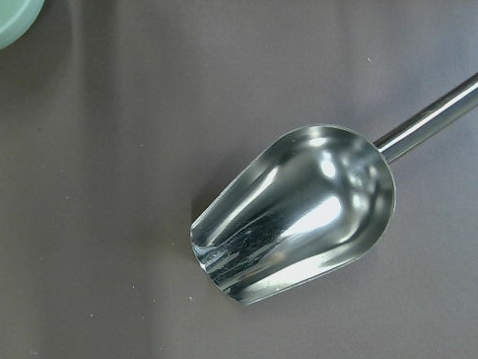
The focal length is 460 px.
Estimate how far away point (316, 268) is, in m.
0.315
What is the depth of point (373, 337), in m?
0.345
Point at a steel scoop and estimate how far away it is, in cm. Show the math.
Position in the image: (294, 214)
Endpoints: (314, 125), (392, 212)
Apparent size = √((392 − 314)² + (212 − 125)²) = 117 px
Physical size ≈ 7.7 cm
Depth = focal length × physical size ÷ apparent size = 460 × 7.7 ÷ 117 = 30.3 cm
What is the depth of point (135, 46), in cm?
34.3
